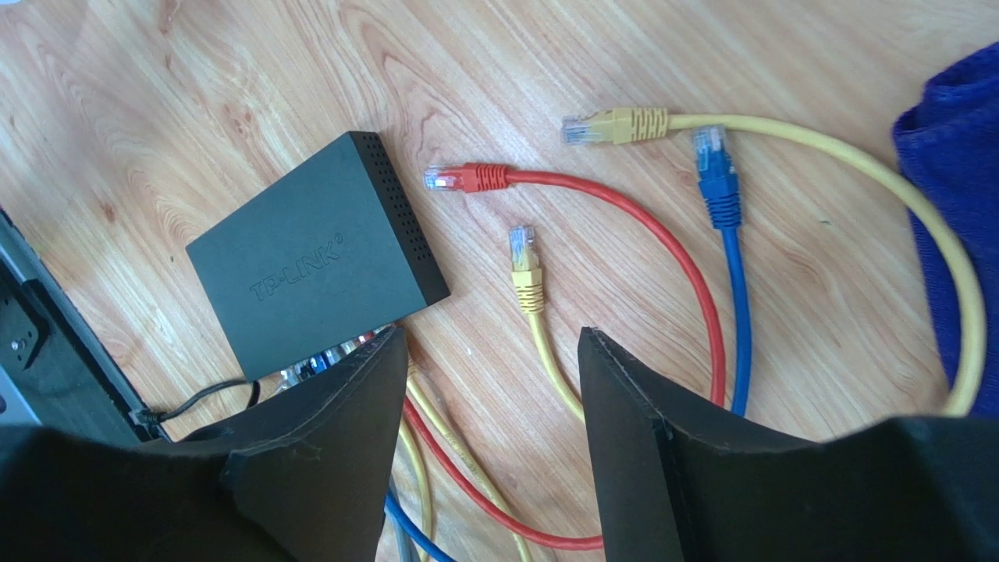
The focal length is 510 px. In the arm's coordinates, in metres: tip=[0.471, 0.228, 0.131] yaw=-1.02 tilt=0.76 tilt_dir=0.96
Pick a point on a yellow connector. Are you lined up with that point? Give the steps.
Yellow connector: pixel (619, 126)
Where the gripper would land if lowered straight down: (573, 272)
Offset right in the picture: about 0.022 m
Offset up in the picture: about 0.068 m
Picture right, in the arm's axes = (cos(yaw), sin(yaw)) = (cos(-1.02), sin(-1.02)) = (0.523, -0.852)
Picture up, in the arm's axes = (-sin(yaw), cos(yaw)) = (0.852, 0.523)
Move = offset right * picture right + offset up * picture up = 0.022 * (0.523, -0.852) + 0.068 * (0.852, 0.523) = (0.069, 0.017) m
Target = tip + move = (0.471, 0.228) + (0.069, 0.017) = (0.540, 0.245) m
Distance to move = sqrt(0.069^2 + 0.017^2) = 0.071 m
Lined up (within 0.02 m)? 0.071 >= 0.02, so no
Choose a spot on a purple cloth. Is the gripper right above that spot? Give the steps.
Purple cloth: pixel (945, 131)
Where the gripper would land if lowered straight down: (573, 272)
Offset right in the picture: about 0.127 m
Offset up in the picture: about 0.060 m
Picture right, in the arm's axes = (cos(yaw), sin(yaw)) = (cos(-1.02), sin(-1.02)) = (0.523, -0.852)
Picture up, in the arm's axes = (-sin(yaw), cos(yaw)) = (0.852, 0.523)
Move = offset right * picture right + offset up * picture up = 0.127 * (0.523, -0.852) + 0.060 * (0.852, 0.523) = (0.118, -0.077) m
Target = tip + move = (0.471, 0.228) + (0.118, -0.077) = (0.589, 0.151) m
Distance to move = sqrt(0.118^2 + (-0.077)^2) = 0.141 m
Lined up (within 0.02 m)? 0.141 >= 0.02, so no
